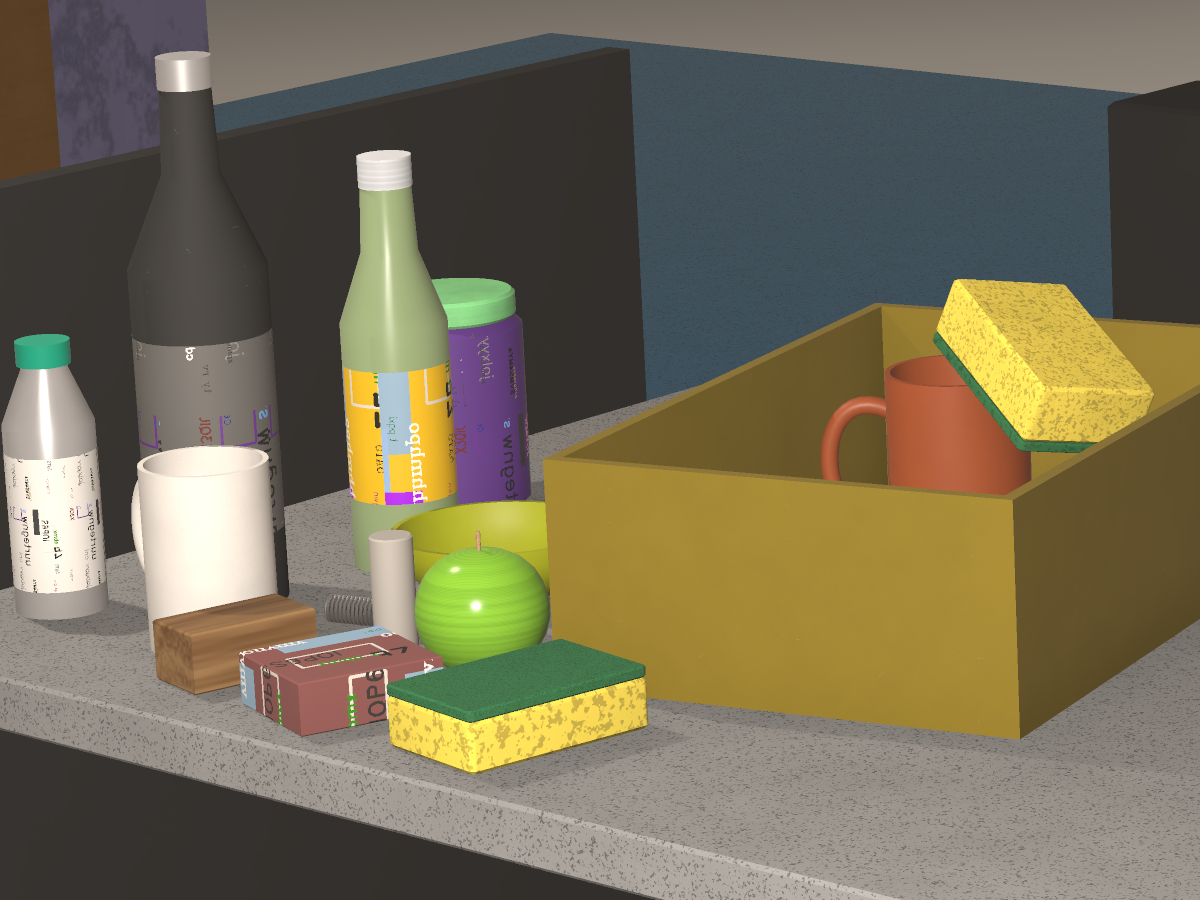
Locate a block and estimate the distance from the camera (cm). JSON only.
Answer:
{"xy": [220, 638], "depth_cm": 261.1}

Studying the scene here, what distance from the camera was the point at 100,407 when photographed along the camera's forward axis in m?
3.160

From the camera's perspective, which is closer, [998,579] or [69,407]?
[998,579]

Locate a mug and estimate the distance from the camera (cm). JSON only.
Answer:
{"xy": [203, 528], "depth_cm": 265.4}

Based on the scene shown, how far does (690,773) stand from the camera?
2.438 meters

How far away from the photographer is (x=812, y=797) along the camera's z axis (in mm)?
2393

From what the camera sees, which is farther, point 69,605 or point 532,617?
point 69,605

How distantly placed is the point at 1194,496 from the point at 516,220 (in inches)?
34.32

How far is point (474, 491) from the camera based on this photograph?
2920 mm

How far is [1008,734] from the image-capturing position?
2468 millimetres

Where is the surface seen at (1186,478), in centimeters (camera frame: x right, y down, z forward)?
(30.3, 1.5, 262.4)

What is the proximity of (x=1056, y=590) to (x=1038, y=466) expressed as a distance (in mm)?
363

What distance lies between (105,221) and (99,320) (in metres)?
0.062

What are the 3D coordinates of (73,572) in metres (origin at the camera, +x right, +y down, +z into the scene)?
(-0.286, 0.067, 2.760)

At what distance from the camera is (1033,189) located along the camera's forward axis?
7.509 meters

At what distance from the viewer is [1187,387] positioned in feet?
9.156

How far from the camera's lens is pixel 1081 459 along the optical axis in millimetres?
2507

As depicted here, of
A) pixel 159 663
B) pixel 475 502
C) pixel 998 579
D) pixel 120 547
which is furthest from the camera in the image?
pixel 120 547

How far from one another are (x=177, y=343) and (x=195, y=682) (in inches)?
8.31
